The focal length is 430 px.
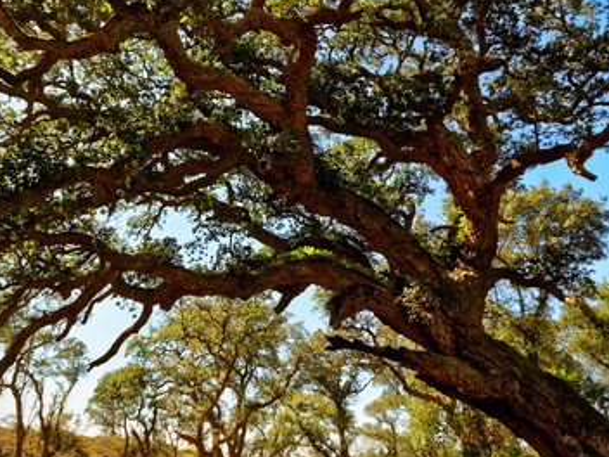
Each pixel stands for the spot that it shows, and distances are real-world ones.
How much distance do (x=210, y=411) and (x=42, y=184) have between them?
18.0 meters

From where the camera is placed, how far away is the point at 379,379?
79.7 feet

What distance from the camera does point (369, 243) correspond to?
868 centimetres

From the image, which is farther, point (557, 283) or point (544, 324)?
point (544, 324)

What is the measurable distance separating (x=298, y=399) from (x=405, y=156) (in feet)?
67.6

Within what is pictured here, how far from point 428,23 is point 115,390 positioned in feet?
82.0

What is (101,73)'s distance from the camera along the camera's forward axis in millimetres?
8142

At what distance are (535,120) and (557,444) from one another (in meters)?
6.15

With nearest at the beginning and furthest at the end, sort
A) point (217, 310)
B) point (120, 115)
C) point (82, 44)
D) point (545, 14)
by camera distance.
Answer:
point (82, 44), point (120, 115), point (545, 14), point (217, 310)

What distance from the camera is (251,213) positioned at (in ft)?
31.6

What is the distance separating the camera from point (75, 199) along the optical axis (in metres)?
7.01

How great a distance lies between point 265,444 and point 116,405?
409 inches

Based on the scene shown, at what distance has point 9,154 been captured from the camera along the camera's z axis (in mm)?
6182

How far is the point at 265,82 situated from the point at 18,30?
4928 millimetres

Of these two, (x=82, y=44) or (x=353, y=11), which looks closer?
(x=82, y=44)

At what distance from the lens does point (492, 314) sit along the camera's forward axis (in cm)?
1506

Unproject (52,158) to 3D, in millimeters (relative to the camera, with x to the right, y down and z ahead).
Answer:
(-3906, -1105, 6401)

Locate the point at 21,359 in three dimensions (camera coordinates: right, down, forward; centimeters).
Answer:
(-1259, 572, 1902)

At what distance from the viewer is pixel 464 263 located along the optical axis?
9.04m

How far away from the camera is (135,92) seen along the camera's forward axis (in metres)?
7.86

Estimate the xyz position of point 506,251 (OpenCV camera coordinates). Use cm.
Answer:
(773, 82, 1677)

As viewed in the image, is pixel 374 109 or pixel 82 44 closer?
pixel 82 44

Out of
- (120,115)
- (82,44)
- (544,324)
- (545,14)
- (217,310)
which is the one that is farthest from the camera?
(217,310)
